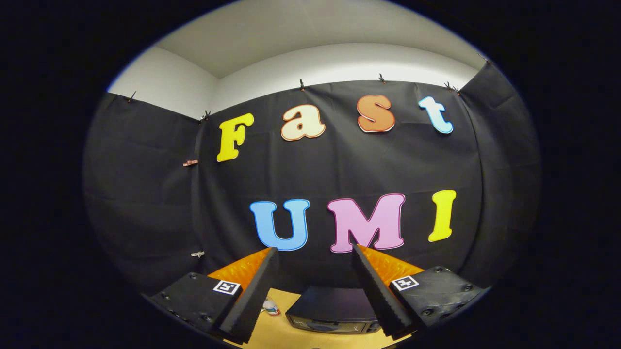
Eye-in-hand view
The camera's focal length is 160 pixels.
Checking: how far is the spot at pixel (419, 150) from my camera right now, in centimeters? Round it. approximately 60 centimeters
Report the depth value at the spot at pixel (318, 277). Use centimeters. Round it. approximately 64 centimeters
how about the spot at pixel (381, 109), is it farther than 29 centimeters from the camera yes
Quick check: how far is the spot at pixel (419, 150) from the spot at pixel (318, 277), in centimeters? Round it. approximately 87 centimeters
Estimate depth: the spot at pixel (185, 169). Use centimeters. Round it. approximately 75 centimeters
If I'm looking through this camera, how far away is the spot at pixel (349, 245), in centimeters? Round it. approximately 63 centimeters
